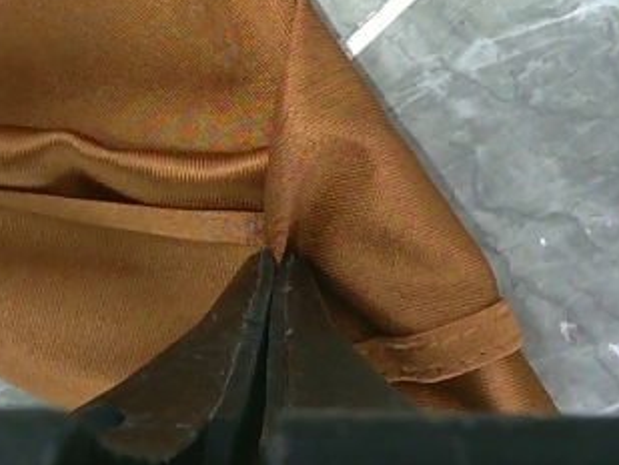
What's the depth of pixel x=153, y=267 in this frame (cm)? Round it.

The camera is 15 cm from pixel x=153, y=267.

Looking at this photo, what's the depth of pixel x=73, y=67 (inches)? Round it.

Its depth is about 6 in.

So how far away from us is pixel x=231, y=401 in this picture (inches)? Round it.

That's 3 in.

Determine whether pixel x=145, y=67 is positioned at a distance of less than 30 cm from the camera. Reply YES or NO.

YES

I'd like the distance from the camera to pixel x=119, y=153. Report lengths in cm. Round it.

The depth is 15 cm.

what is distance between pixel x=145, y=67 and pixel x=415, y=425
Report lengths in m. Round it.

It comes to 0.12 m.

